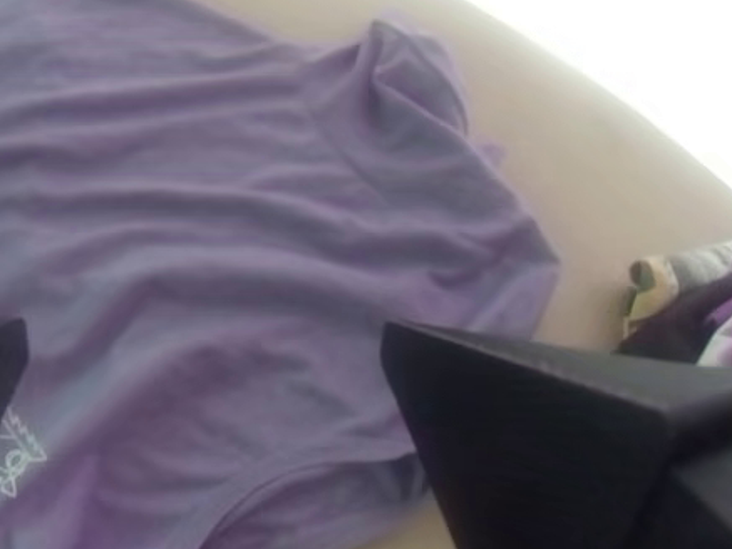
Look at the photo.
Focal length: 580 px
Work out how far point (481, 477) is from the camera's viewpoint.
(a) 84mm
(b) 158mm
(a) 84mm
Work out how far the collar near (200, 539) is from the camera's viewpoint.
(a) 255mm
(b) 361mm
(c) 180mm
(a) 255mm
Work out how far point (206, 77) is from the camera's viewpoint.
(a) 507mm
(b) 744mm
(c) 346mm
(c) 346mm
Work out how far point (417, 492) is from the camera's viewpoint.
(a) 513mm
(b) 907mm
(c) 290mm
(c) 290mm
